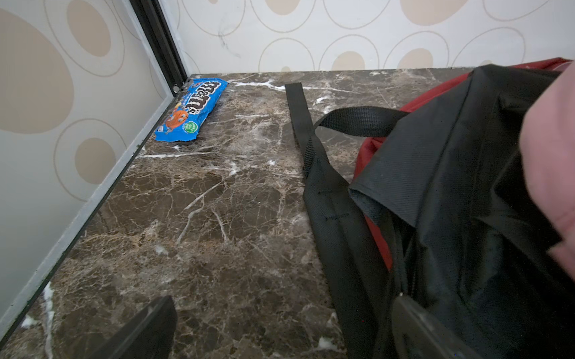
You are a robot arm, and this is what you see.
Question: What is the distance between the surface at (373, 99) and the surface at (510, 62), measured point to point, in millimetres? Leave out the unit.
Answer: 272

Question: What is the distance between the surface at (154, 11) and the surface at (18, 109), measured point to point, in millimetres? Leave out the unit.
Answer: 230

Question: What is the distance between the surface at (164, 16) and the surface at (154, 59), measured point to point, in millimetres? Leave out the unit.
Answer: 66

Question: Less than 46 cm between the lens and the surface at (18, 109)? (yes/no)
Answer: Yes.

